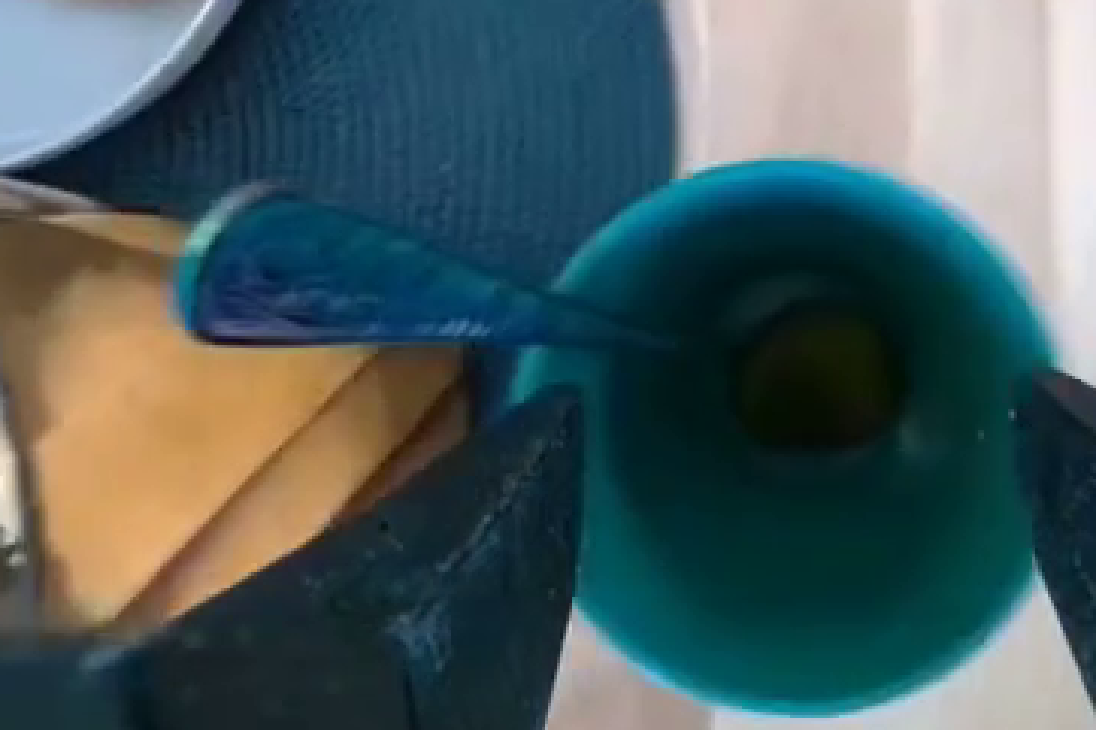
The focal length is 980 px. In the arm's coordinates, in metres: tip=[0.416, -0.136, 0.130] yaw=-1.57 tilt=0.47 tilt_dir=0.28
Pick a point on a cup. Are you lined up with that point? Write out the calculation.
Cup: at (803, 555)
Where the gripper would land: (810, 397)
Gap right in the picture ~ -0.001 m
Gap up in the picture ~ -0.026 m
Picture right, in the arm's axes = (cos(yaw), sin(yaw)) = (cos(-1.57), sin(-1.57)) = (0.001, -1.000)
Picture up, in the arm's axes = (-sin(yaw), cos(yaw)) = (1.000, 0.001)
Move = gap right * picture right + gap up * picture up = -0.001 * (0.001, -1.000) + (-0.026) * (1.000, 0.001) = (-0.026, 0.001) m
Target = tip + move = (0.416, -0.136) + (-0.026, 0.001) = (0.390, -0.135) m
Distance to move = sqrt((-0.026)**2 + 0.001**2) = 0.026 m
Lined up (within 0.02 m)? 0.026 >= 0.02, so no
